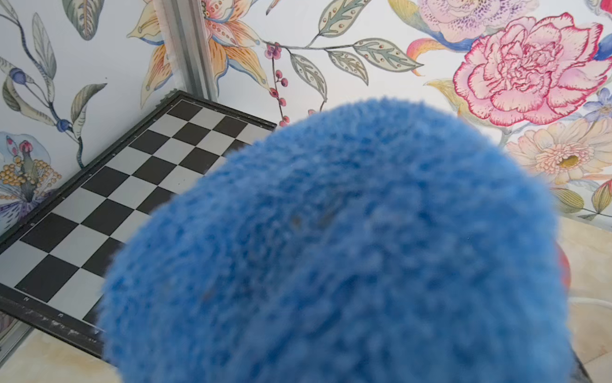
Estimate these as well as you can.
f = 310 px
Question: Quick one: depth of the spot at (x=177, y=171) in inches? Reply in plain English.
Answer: The spot at (x=177, y=171) sits about 15.6 inches away.

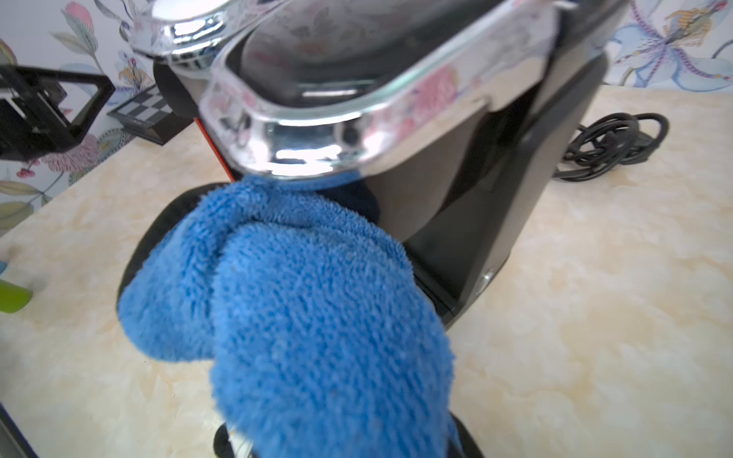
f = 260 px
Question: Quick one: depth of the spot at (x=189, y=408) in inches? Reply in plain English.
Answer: The spot at (x=189, y=408) sits about 9.3 inches away.

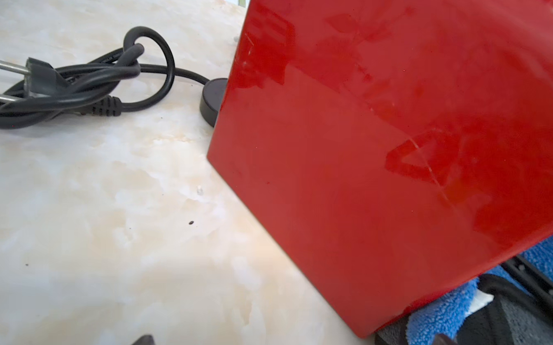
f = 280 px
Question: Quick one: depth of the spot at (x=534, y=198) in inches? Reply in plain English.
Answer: The spot at (x=534, y=198) sits about 3.7 inches away.

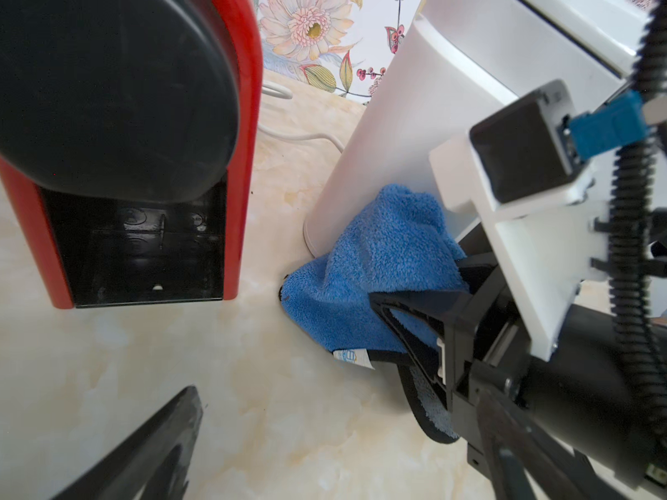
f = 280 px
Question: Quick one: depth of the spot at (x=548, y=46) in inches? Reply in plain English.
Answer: The spot at (x=548, y=46) sits about 5.1 inches away.

